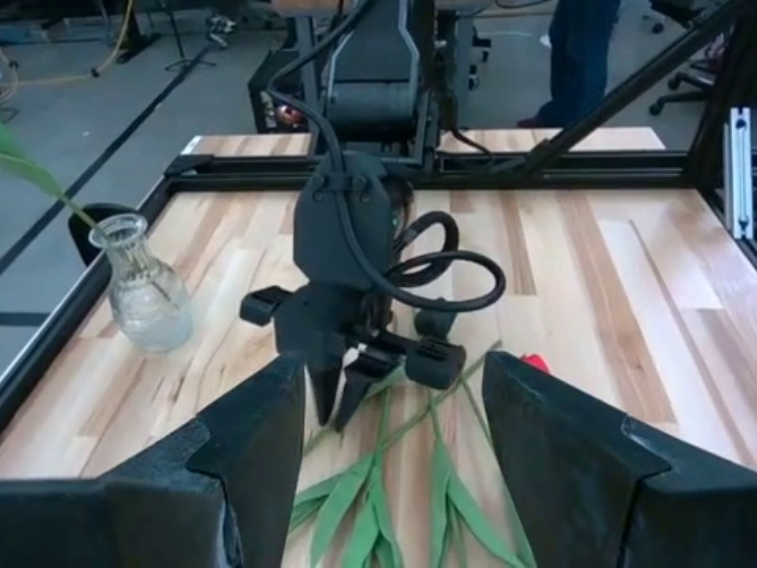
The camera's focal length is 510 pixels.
If the broad green leaf seen at (0, 136) should be pushed toward the long leaf seen at (365, 529), do the fingers go on its right or left side in the camera image?

left

After turning the printed photo 180 degrees, which side of the broad green leaf seen at (0, 136) is the long leaf seen at (365, 529) on, left or right?

left

